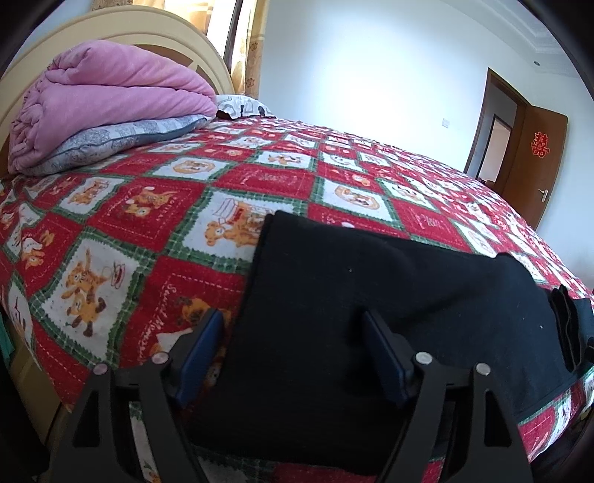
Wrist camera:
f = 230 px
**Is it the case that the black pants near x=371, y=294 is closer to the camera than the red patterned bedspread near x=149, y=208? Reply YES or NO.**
YES.

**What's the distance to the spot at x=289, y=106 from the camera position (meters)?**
Approximately 1.966 m.

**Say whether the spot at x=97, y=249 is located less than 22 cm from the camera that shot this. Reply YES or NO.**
YES.

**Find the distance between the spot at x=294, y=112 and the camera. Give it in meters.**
It's roughly 2.003 m from the lens.

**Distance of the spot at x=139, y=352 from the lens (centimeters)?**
Roughly 9.1 cm.

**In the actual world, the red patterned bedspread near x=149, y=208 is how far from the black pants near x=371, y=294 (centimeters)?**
Approximately 18.4 cm.

